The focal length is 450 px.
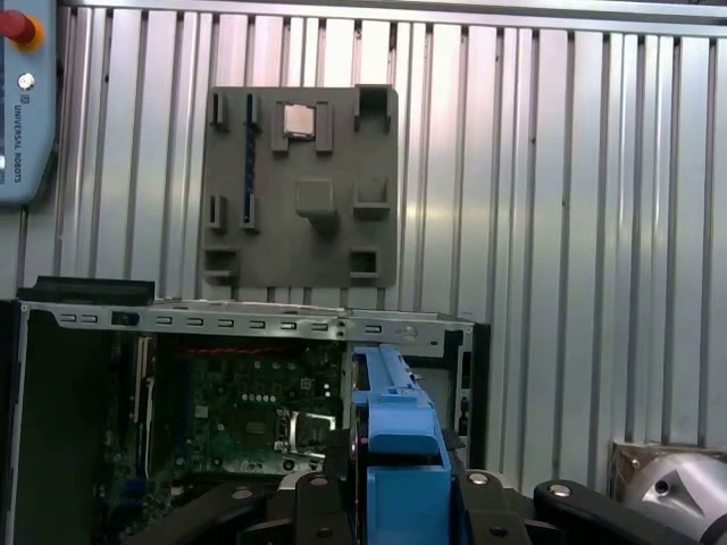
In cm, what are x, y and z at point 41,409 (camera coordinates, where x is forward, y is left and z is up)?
(34.8, 24.9, -10.3)

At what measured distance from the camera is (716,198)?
497mm

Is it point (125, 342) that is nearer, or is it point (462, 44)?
point (125, 342)

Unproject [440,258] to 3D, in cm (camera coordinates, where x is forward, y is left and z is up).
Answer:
(49.5, -8.7, 2.1)

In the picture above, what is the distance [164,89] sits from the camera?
49.9 centimetres

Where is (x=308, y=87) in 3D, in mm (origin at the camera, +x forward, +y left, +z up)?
(493, 57, 208)

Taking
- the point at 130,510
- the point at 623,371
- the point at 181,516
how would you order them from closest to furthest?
the point at 181,516 < the point at 130,510 < the point at 623,371

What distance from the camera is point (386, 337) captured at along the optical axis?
0.32 meters

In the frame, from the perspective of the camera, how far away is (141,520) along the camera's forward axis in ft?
1.51

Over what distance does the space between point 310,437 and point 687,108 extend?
551 millimetres

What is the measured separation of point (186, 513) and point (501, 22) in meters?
0.56

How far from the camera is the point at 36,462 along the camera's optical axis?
0.35m

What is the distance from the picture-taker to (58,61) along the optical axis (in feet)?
1.58

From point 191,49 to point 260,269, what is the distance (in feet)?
0.86

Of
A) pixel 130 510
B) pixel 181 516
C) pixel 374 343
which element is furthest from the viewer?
pixel 130 510

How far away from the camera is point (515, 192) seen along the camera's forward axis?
49.7cm

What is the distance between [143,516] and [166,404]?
137 mm

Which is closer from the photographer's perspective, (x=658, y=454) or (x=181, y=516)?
(x=181, y=516)

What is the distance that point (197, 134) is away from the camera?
0.50m

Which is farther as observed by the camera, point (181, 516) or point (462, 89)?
point (462, 89)

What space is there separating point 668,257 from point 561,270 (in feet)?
0.40

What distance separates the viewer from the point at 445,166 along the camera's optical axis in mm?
498

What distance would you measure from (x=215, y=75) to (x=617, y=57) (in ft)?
1.49
